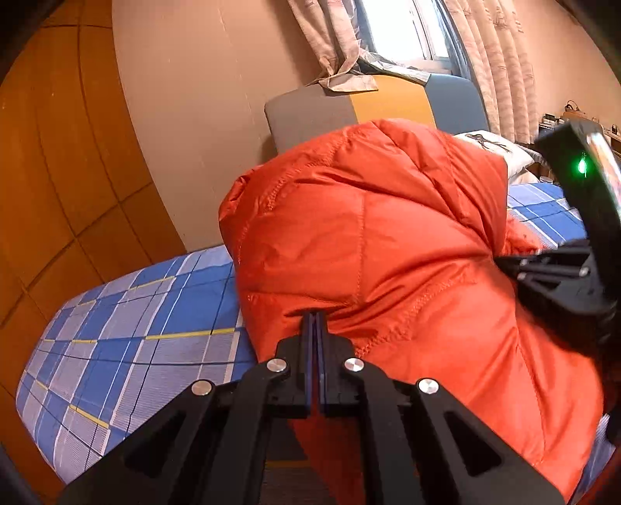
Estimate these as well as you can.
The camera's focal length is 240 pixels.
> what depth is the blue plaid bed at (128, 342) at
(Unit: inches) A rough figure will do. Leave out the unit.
11
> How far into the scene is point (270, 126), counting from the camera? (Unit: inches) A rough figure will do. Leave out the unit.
37
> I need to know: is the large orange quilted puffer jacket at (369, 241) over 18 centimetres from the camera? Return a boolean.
False
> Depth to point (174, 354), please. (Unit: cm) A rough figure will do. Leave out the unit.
25
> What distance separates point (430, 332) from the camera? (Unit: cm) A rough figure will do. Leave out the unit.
10
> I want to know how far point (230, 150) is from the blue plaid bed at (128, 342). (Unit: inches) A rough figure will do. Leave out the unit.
49
